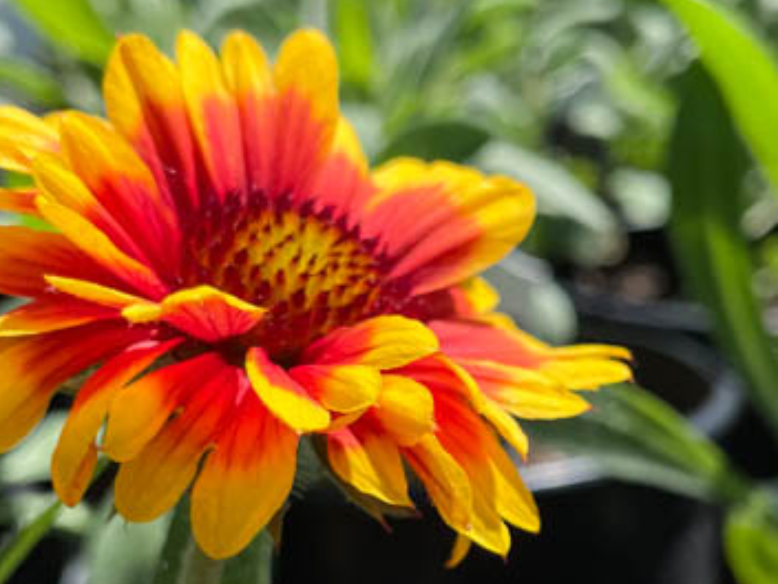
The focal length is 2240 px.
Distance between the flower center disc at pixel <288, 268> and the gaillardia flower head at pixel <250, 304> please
Approx. 1.4 centimetres

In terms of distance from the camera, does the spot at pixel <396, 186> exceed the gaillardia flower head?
Yes

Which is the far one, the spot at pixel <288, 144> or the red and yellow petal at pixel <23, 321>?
The spot at pixel <288, 144>

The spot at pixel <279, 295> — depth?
Approx. 26.4 centimetres

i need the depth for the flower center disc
Approx. 26.3 centimetres

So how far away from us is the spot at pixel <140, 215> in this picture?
Approx. 25.6 centimetres

